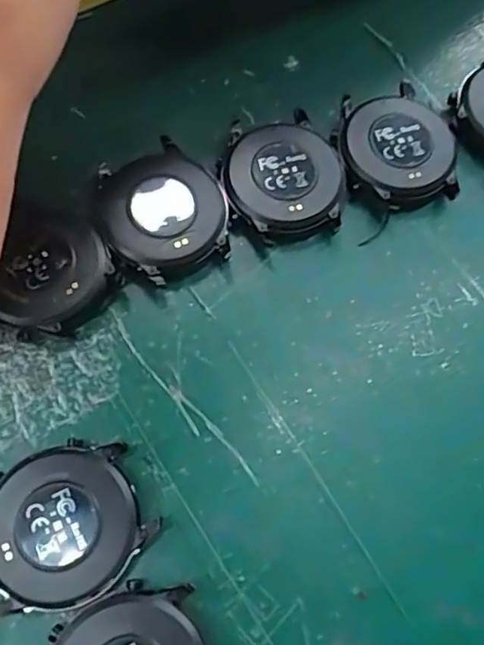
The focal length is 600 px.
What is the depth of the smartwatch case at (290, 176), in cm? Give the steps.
Edge pixels: (295, 109), (294, 241)
Physical span ≈ 4.9 cm
Apparent span = √((295 - 294)² + (241 - 109)²) = 132 px
Distance from the camera = focal length · physical span / apparent span = 600 · 4.9 / 132 = 22.3 cm
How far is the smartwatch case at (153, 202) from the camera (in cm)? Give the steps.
Edge pixels: (102, 163), (161, 286)
Physical span ≈ 4.9 cm
Apparent span = √((161 - 102)² + (286 - 163)²) = 136 px
Distance from the camera = focal length · physical span / apparent span = 600 · 4.9 / 136 = 21.6 cm
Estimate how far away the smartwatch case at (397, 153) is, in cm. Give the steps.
Edge pixels: (402, 80), (401, 210)
Physical span ≈ 5.0 cm
Apparent span = √((402 - 401)² + (210 - 80)²) = 130 px
Distance from the camera = focal length · physical span / apparent span = 600 · 5.0 / 130 = 23.1 cm
